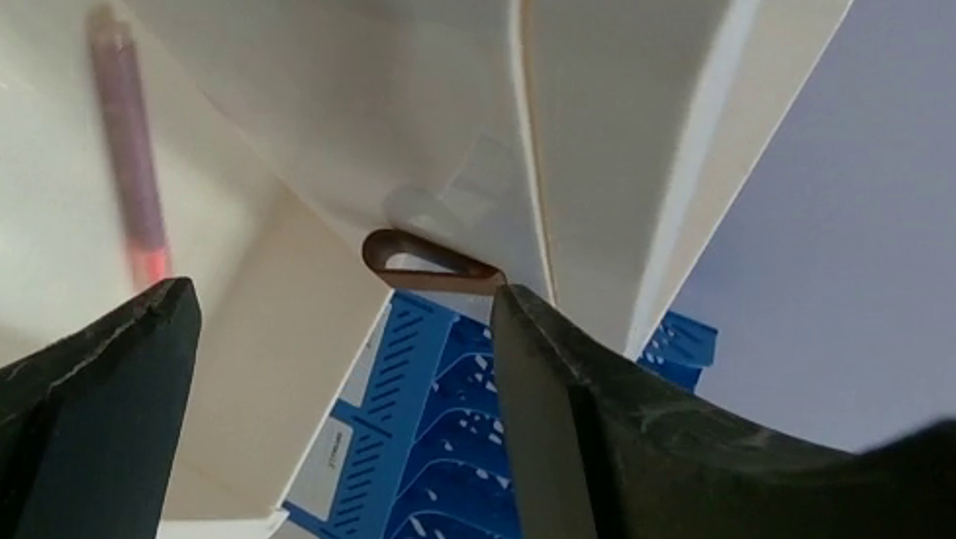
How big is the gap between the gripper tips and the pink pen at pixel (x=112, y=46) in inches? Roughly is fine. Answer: 5
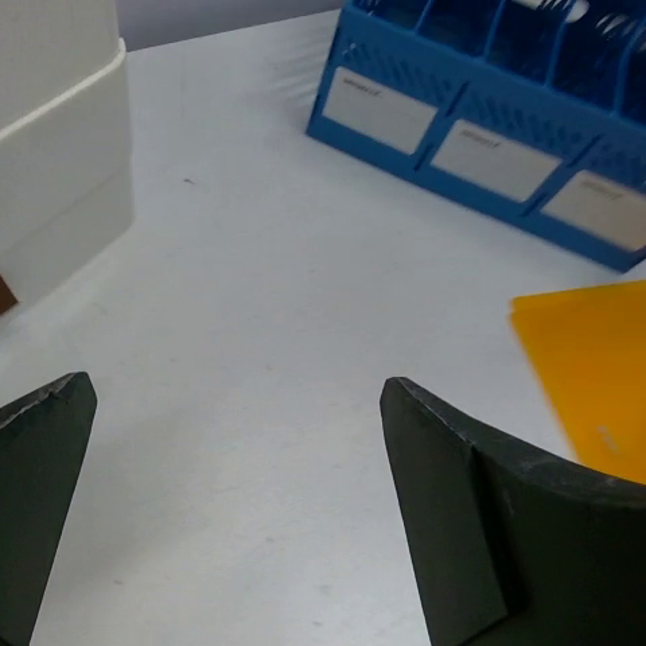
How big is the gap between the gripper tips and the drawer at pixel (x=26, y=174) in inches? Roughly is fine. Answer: 8
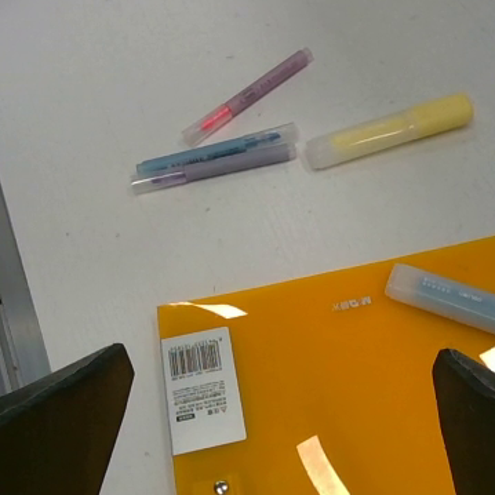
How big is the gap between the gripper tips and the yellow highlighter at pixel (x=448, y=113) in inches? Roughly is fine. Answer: 11
